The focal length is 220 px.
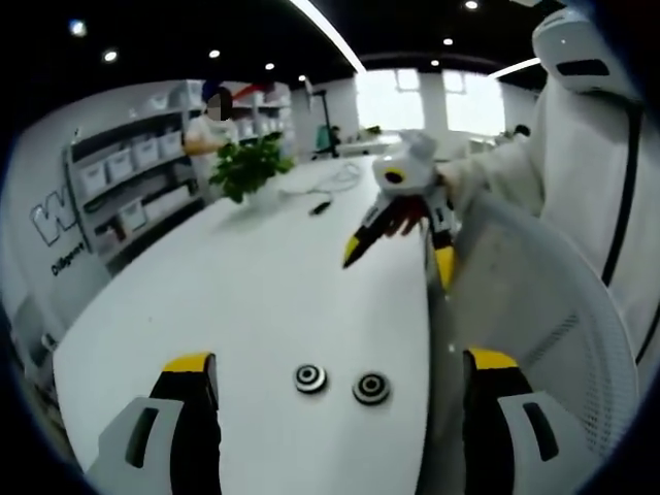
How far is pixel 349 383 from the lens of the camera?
0.24 metres

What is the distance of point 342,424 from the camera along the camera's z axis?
0.645ft

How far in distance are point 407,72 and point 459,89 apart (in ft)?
3.98

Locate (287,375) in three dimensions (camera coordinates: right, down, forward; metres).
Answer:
(-0.067, 0.167, 0.263)

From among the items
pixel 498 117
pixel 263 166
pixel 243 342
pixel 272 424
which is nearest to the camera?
pixel 272 424

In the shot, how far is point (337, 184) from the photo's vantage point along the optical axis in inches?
41.54

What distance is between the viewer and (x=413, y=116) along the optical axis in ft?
12.90

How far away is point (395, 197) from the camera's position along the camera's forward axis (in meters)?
0.30

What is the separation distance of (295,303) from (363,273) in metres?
0.14

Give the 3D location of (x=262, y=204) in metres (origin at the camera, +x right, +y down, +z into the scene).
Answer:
(-0.302, -0.201, 0.848)

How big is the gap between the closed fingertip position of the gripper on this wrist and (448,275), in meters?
0.17

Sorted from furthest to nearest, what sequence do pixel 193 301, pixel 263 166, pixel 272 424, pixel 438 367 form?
1. pixel 263 166
2. pixel 193 301
3. pixel 438 367
4. pixel 272 424

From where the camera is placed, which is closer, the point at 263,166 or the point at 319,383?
the point at 319,383

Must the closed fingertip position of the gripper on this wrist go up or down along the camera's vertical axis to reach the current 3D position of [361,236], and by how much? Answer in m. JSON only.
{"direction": "up", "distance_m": 0.084}

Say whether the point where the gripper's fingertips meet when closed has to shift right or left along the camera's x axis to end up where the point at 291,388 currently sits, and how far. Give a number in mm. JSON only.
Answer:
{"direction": "left", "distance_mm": 62}

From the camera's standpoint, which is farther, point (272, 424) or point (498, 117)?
point (498, 117)

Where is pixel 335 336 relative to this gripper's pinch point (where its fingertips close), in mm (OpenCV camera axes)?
(-4, 65, 196)

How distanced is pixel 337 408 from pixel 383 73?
5.49 metres

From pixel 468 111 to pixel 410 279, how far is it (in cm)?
524.3

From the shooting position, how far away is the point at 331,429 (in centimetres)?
19.2

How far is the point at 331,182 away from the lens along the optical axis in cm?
110.1

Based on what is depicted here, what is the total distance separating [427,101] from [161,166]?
5025 mm

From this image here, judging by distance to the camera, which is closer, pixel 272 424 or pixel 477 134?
pixel 272 424

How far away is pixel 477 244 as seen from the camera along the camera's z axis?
27.7cm

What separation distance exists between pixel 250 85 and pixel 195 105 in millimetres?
1795

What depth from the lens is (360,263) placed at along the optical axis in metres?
0.46

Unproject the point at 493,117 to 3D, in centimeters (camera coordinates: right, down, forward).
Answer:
(353.9, -308.0, 324.4)
